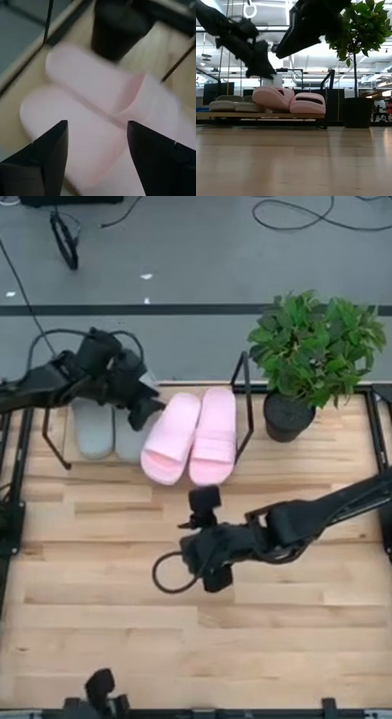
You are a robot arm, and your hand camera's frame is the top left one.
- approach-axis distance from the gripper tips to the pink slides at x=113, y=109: 10.8 centimetres.
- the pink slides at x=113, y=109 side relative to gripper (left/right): Right.
